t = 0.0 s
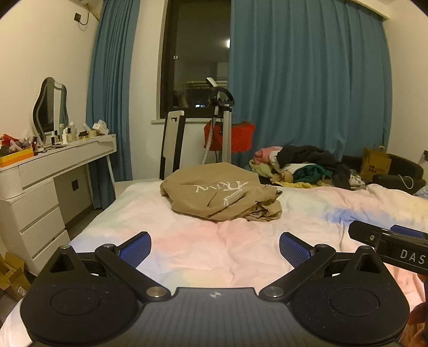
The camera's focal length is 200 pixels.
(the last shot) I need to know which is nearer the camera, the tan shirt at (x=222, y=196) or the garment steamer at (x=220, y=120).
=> tan shirt
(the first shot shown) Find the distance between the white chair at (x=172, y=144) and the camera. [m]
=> 1.27
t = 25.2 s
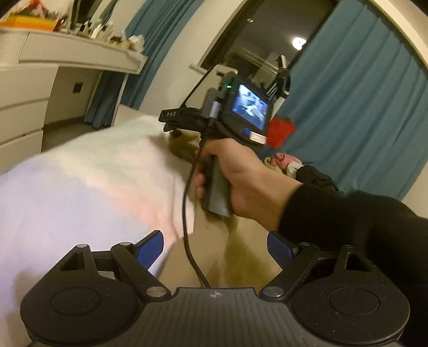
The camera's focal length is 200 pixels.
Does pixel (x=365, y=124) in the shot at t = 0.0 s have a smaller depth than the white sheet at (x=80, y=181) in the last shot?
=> No.
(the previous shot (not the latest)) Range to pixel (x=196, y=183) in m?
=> 0.62
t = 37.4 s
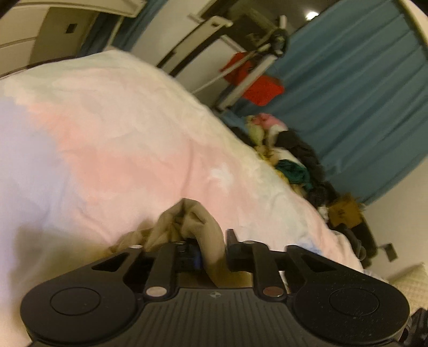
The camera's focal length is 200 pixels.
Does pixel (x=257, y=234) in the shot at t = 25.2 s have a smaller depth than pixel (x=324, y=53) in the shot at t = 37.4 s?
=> Yes.
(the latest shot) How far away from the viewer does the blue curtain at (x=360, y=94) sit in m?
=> 1.13
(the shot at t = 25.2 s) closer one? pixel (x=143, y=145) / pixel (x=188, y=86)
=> pixel (x=143, y=145)
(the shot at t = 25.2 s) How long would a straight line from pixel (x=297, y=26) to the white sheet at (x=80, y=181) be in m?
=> 1.94
